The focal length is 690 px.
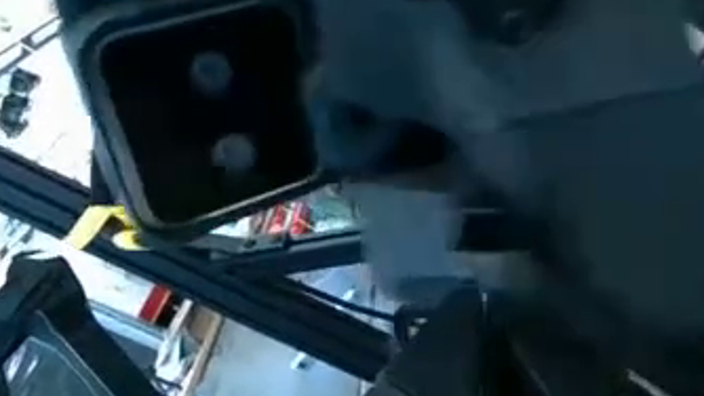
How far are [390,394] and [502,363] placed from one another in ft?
0.08

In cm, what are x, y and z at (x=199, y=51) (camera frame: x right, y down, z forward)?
(-2.9, -2.8, 13.7)

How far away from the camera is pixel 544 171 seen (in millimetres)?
76

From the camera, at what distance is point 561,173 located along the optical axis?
7.5 cm

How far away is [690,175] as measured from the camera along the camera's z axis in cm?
6.9

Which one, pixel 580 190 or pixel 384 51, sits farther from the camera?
pixel 384 51

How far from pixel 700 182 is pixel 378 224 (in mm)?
67

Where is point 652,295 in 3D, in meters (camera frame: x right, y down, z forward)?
(0.029, 0.009, 0.063)

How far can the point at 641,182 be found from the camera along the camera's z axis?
2.79 inches

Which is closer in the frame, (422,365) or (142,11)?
(422,365)

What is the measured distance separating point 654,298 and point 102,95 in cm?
11.0

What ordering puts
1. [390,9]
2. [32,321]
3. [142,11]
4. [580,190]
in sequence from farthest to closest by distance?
[32,321] → [142,11] → [390,9] → [580,190]

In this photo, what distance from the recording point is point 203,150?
0.14 metres

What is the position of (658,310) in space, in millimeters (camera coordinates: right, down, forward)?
(29, 11, 62)

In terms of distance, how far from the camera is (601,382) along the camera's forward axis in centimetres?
7.0

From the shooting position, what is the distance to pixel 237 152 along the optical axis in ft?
0.47

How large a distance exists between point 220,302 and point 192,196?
39.2 centimetres

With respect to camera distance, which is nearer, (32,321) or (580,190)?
(580,190)

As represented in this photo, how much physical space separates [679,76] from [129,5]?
10.2 centimetres

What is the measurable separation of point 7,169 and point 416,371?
48.0 cm

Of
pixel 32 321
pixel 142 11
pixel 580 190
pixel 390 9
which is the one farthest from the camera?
pixel 32 321

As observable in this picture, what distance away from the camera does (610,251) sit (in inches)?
2.67

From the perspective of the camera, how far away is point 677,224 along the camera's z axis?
0.07 metres
